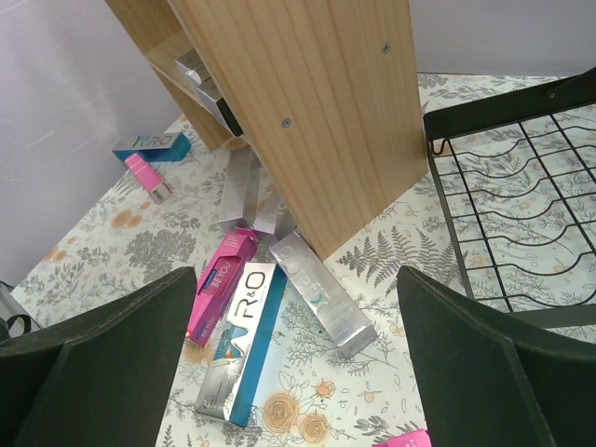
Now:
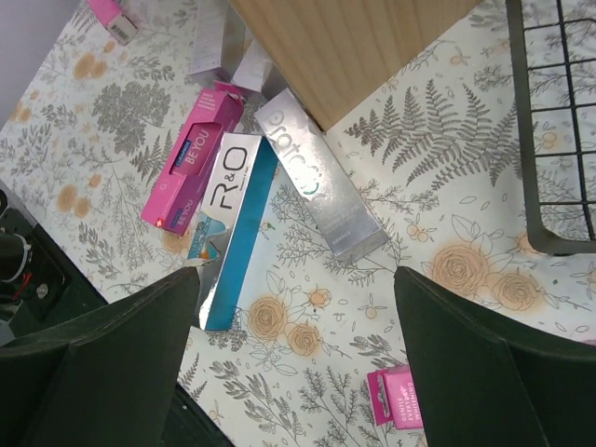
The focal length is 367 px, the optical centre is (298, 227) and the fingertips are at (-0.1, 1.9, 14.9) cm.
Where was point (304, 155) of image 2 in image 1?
[310, 275]
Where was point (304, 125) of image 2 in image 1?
[308, 255]
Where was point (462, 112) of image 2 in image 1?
[418, 245]
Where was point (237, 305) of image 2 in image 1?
[252, 403]
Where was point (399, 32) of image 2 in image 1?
[370, 196]
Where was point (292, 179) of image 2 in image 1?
[301, 293]
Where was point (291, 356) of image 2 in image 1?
[303, 444]
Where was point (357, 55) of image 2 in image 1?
[343, 209]
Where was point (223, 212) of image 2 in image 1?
[246, 320]
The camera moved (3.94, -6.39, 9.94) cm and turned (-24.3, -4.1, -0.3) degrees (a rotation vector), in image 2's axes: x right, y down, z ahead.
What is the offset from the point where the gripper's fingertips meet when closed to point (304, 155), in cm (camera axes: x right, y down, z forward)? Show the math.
Match in image 1: (310, 275)
Lens distortion: small
With the camera's turn undone = (310, 275) rotated by (24.3, 4.1, 0.3) degrees = (338, 116)
Shift in y = 116 - 155 = -39 px
Pixels from centre = 116 - 227 = -111 px
Depth = (focal length * move down - pixels from centre * move ahead) / shift = (367 * (-6.39) - (-111) * 9.94) / (-39) = (-2345.13 - (-1103.34)) / (-39) = -1241.79 / (-39) = 31.8 cm
Right of the camera = (x - centre x) * depth / focal length = (304 - 298) * 31.8 / 367 = 0.5 cm
Down from the camera = (y - centre y) * depth / focal length = (155 - 227) * 31.8 / 367 = -6.2 cm
Offset = (right, down, depth) - fingertips = (0.5, -6.2, 31.8) - (-0.1, 1.9, 14.9) = (0.6, -8.1, 16.9) cm
Between the fingers? no
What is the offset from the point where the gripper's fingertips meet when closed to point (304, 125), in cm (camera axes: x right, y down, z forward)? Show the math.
Match in image 1: (308, 255)
Lens distortion: small
With the camera's turn undone = (308, 255) rotated by (24.3, 4.1, 0.3) degrees = (336, 94)
Shift in x = 336 - 304 = 32 px
Pixels from centre = 336 - 298 = 38 px
Depth = (focal length * move right - pixels from centre * move ahead) / shift = (367 * 3.94 - 38 * 9.94) / 32 = (1445.98 - 377.72) / 32 = 1068.26 / 32 = 33.4 cm
Right of the camera = (x - centre x) * depth / focal length = (304 - 298) * 33.4 / 367 = 0.5 cm
Down from the camera = (y - centre y) * depth / focal length = (125 - 227) * 33.4 / 367 = -9.3 cm
Offset = (right, down, depth) - fingertips = (0.5, -9.3, 33.4) - (-0.1, 1.9, 14.9) = (0.6, -11.2, 18.5) cm
Between the fingers? no
